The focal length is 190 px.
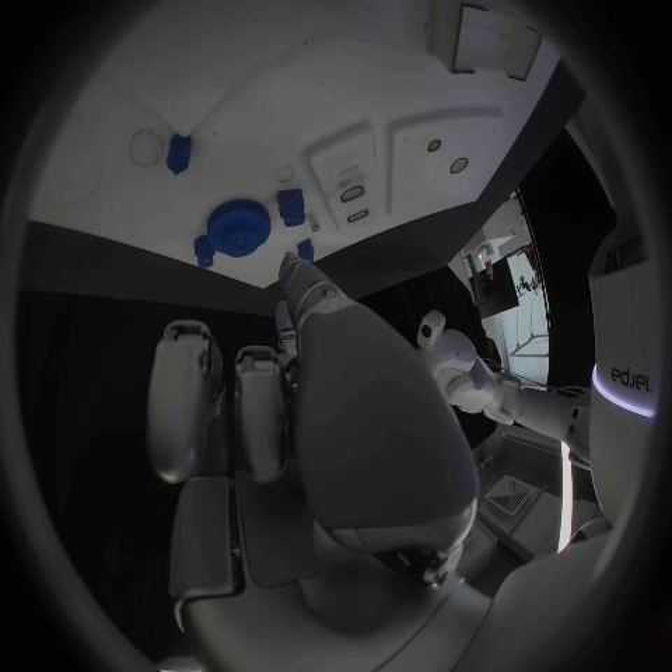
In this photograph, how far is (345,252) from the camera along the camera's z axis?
29.7 cm

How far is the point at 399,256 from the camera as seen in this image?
0.393 meters

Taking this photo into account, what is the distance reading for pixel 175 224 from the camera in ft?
0.393

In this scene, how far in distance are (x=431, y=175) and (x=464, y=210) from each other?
0.158m

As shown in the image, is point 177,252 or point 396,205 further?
point 396,205

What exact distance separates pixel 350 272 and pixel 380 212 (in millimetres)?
191

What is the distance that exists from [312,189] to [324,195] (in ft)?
0.040

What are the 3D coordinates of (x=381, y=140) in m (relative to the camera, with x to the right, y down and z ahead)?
(0.040, -0.124, 0.116)

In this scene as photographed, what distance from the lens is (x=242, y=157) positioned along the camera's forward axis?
0.327 ft

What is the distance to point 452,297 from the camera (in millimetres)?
1210

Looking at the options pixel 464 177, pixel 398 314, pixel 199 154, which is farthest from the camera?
pixel 398 314

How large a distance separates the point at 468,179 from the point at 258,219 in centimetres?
24.3

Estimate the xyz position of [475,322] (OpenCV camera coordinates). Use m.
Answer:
(1.097, -0.078, 1.183)

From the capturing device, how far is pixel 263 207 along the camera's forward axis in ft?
0.491

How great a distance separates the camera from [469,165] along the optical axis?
5.51 inches

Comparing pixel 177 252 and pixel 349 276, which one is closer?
pixel 177 252

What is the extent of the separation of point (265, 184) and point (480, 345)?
5.153 feet

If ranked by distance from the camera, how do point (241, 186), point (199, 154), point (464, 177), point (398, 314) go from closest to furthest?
point (199, 154)
point (241, 186)
point (464, 177)
point (398, 314)

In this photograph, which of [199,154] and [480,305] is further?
[480,305]

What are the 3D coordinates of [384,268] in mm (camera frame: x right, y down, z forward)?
(131, -132, 439)

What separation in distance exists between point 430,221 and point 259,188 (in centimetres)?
27.0

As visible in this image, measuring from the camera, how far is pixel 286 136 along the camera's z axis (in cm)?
9.8

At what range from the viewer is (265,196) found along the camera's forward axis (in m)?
0.141
